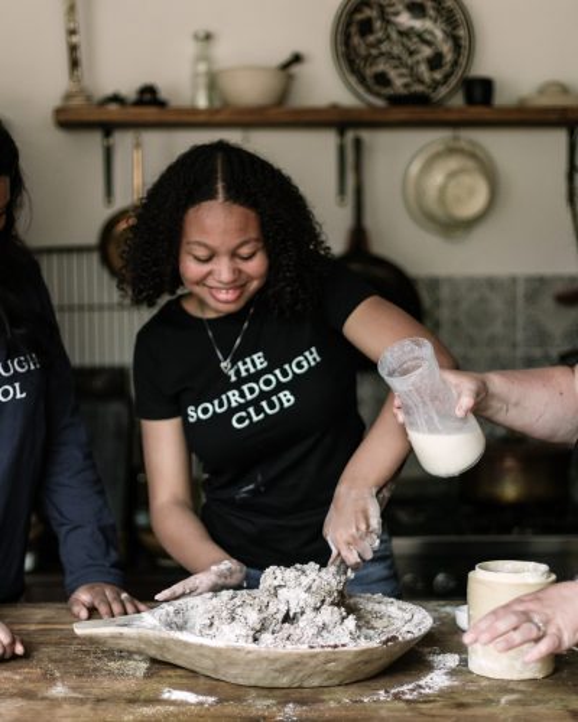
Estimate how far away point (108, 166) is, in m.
3.875
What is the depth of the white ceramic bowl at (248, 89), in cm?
371.3
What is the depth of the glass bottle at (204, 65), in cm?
380.7
